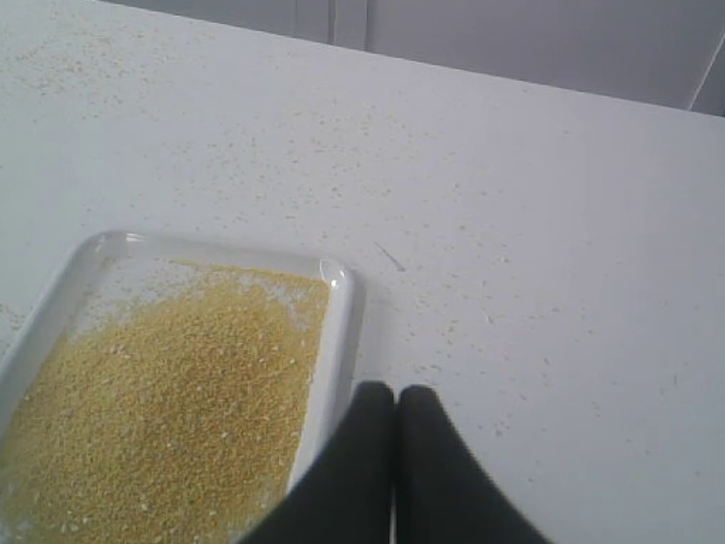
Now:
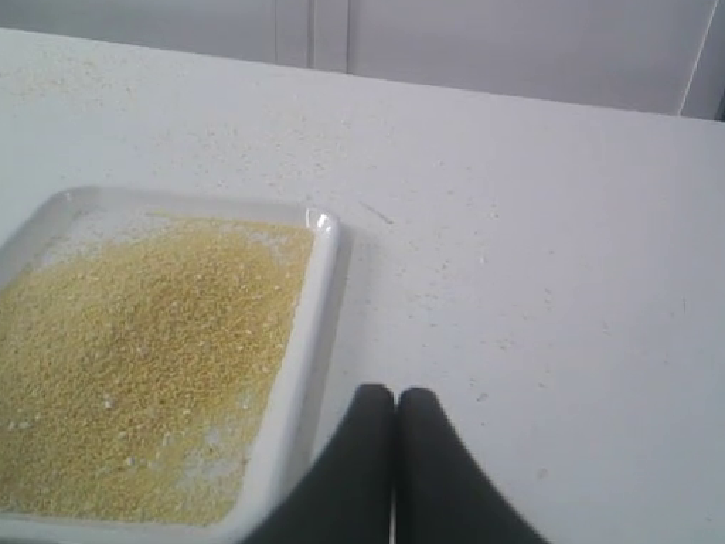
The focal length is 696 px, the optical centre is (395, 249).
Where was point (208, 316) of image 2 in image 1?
[230, 401]
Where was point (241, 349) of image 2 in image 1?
[260, 439]
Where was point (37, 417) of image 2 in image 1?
[84, 519]
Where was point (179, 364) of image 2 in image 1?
[204, 459]
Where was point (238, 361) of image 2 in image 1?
[257, 454]
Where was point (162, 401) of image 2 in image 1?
[191, 502]
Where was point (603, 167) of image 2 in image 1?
[622, 190]
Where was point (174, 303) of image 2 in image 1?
[199, 388]
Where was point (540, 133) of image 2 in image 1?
[562, 139]
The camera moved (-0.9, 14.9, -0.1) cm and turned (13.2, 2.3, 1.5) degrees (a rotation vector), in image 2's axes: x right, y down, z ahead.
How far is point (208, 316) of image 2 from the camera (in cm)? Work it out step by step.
In image 1: (230, 401)
Lens distortion: small
Without the rotation = (230, 401) rotated by (-13.2, -2.3, -1.5) degrees = (192, 589)
Parallax in y = 589 - 316 = 273 px
Pixels from centre = 589 - 249 = 340 px
Depth = (focal length * move down - pixels from centre * move ahead) / parallax = (696 * 14.9 - 340 * (-0.1)) / 273 = (10370.4 - (-34)) / 273 = 10404.4 / 273 = 38.1 cm
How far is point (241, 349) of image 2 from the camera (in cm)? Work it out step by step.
In image 1: (260, 439)
Lens distortion: small
Without the rotation = (260, 439) rotated by (-13.2, -2.3, -1.5) degrees = (224, 634)
Parallax in y = 634 - 349 = 285 px
Pixels from centre = 634 - 249 = 385 px
Depth = (focal length * move down - pixels from centre * move ahead) / parallax = (696 * 14.9 - 385 * (-0.1)) / 285 = (10370.4 - (-38.5)) / 285 = 10408.9 / 285 = 36.5 cm
